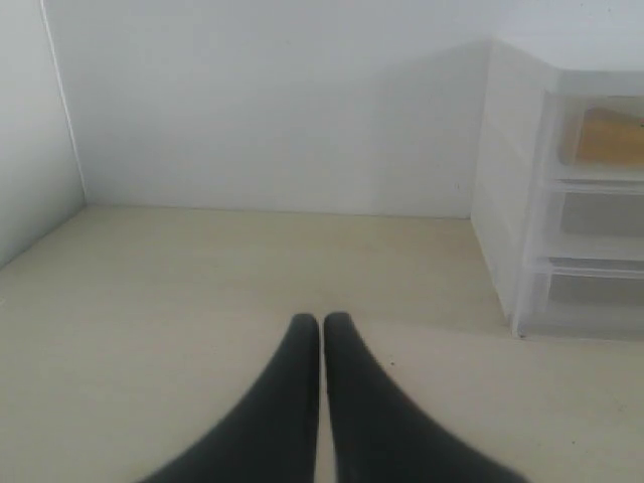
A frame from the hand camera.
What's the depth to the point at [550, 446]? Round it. 13 inches
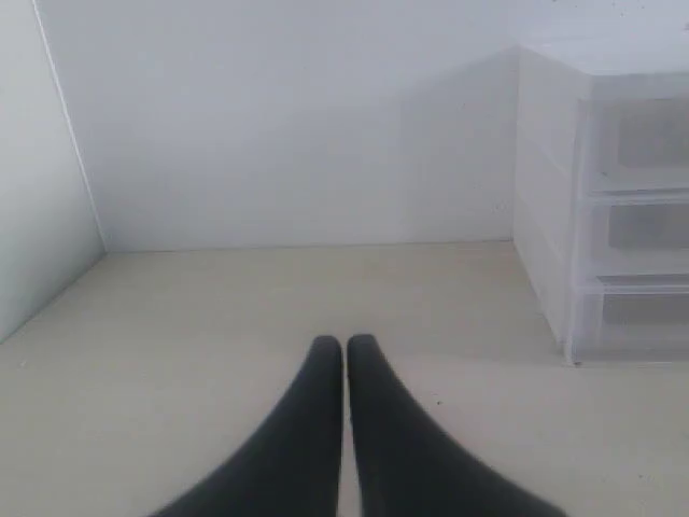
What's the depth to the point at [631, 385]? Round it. 16 inches
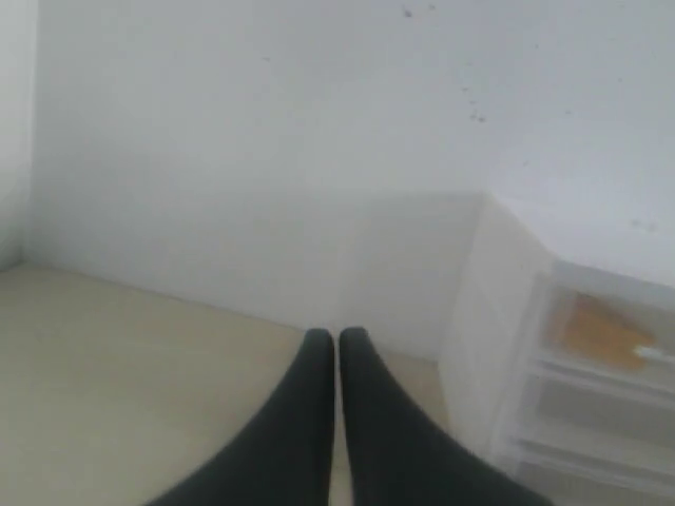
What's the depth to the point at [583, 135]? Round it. 21 inches
